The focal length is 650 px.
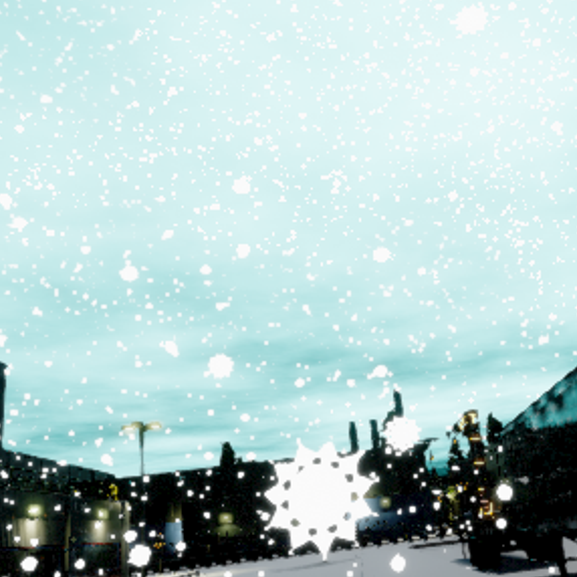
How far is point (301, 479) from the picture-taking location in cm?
102

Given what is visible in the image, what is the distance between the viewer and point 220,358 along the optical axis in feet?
13.7

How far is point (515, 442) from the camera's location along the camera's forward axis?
1544 centimetres

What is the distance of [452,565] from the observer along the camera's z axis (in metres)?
17.8

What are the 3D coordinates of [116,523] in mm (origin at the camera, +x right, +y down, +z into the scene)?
(-10197, 14795, 41064)

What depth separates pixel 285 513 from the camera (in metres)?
1.00

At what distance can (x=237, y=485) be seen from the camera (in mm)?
76976

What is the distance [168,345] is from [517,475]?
10595 millimetres

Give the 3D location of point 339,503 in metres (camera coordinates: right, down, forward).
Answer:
(0.09, 0.35, 1.00)

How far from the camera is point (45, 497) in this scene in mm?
32882

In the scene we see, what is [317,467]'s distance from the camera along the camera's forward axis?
1.02m

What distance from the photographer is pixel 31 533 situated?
31.1 metres

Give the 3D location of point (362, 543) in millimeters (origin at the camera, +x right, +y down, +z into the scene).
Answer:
(7667, 26229, 62931)
